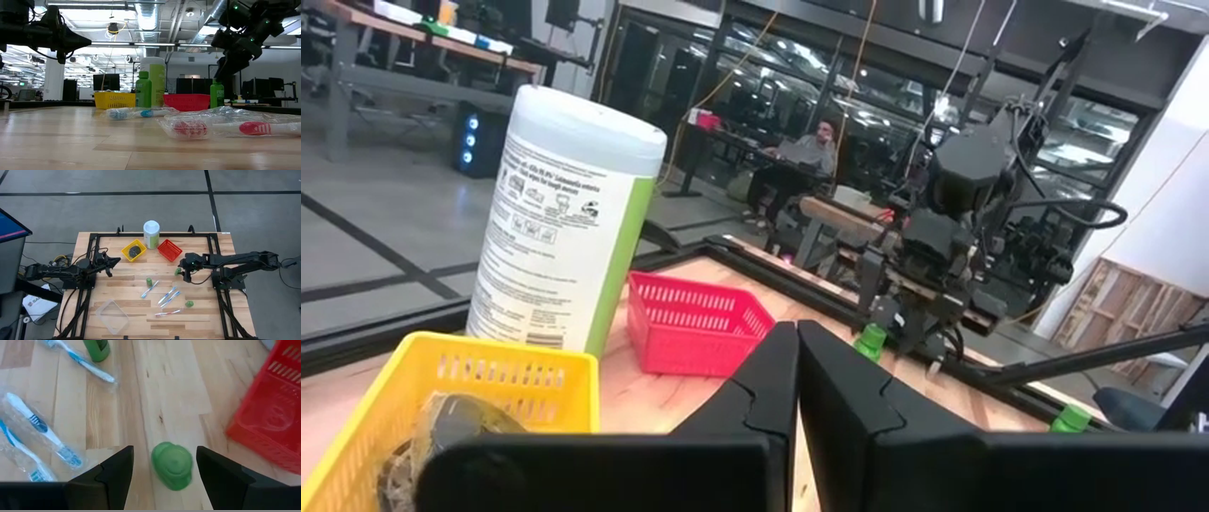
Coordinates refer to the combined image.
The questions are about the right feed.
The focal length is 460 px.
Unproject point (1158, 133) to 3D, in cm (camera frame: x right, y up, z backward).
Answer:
(289.2, 91.9, -328.4)

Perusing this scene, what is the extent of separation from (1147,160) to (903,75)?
1.858 meters

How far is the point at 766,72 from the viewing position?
398.1 centimetres

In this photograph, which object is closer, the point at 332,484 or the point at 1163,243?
the point at 332,484

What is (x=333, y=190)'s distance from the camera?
2.351 metres

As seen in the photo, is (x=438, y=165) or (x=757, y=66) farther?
(x=757, y=66)

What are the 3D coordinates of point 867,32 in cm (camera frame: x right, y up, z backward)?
(88.1, 182.3, -367.8)

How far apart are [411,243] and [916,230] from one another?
2.455 meters

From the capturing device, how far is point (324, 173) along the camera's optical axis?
247.9cm

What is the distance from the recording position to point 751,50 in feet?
13.144

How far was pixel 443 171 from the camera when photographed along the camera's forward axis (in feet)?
10.303

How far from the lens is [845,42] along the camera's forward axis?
3.746 m

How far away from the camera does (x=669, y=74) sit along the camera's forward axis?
425.9 centimetres

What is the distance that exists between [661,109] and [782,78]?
118.9 centimetres

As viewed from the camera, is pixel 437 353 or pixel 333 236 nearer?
pixel 437 353

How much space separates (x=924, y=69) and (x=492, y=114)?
3.209 meters

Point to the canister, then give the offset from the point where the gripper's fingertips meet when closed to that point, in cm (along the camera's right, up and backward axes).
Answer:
[564, 220], offset (-14.1, 4.5, -19.9)

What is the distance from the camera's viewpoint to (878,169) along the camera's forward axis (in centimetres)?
375.4
